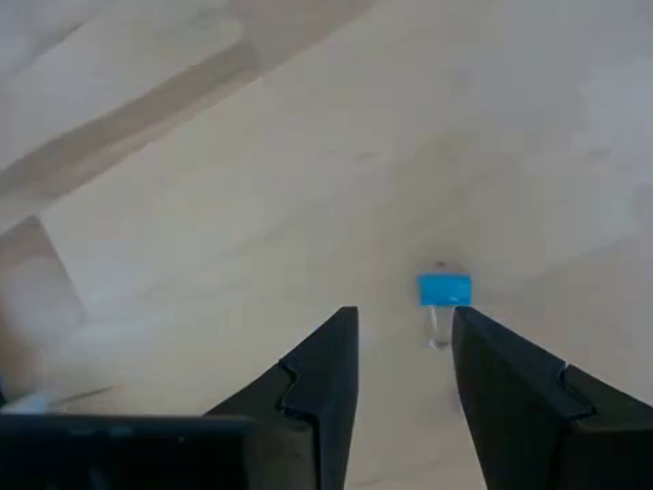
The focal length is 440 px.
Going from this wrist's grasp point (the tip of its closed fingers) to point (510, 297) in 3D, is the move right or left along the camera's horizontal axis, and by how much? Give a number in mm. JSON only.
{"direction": "right", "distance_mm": 44}

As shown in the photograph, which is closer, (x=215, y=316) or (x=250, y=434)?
(x=250, y=434)

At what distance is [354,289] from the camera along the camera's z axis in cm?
15.4

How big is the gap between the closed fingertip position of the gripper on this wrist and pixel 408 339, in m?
0.047

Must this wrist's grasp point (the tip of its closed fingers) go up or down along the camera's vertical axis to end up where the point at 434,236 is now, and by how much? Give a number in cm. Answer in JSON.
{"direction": "up", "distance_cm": 2.3}

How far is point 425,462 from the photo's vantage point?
15.8 centimetres

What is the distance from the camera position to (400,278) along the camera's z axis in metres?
0.149

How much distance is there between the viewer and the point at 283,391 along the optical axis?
0.063m

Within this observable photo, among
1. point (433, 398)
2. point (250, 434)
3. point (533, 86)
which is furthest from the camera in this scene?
point (433, 398)

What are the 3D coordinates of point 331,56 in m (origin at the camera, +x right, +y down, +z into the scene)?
(0.002, -0.061, 0.143)

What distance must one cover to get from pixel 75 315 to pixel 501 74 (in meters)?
0.184

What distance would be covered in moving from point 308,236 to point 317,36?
0.066m

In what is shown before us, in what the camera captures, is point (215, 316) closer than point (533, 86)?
No

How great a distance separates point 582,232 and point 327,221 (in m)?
0.082

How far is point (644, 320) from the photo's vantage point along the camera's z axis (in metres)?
0.131

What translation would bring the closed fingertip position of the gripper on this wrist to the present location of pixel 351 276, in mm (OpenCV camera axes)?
(-8, -9, 45)

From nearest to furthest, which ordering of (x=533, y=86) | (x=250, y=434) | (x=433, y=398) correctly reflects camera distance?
(x=250, y=434) → (x=533, y=86) → (x=433, y=398)

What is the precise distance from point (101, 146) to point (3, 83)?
0.047 m

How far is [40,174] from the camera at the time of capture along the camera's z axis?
0.179m

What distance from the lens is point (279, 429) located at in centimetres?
4.5

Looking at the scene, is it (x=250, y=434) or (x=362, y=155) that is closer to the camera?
(x=250, y=434)

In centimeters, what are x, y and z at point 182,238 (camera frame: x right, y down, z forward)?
(-5.3, -0.2, 16.7)

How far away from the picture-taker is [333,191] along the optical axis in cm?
15.0

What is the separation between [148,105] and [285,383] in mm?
133

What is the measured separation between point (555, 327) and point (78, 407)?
0.193m

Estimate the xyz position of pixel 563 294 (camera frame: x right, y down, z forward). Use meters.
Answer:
(0.076, 0.016, 0.136)

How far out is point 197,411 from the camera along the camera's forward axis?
0.178 m
